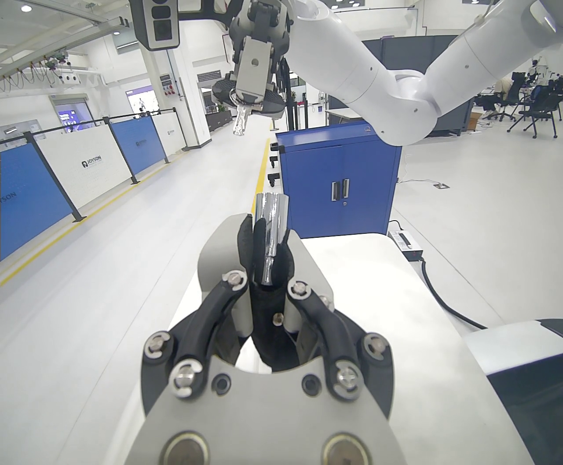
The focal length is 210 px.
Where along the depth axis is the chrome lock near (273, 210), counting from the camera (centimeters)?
about 11.6 centimeters
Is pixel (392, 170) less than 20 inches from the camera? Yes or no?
no
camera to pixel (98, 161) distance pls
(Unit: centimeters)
about 318.5 centimeters
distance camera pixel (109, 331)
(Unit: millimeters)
about 1234 millimeters
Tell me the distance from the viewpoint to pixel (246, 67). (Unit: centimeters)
about 15.0 centimeters
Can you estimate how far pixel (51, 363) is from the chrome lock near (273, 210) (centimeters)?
about 174.8 centimeters
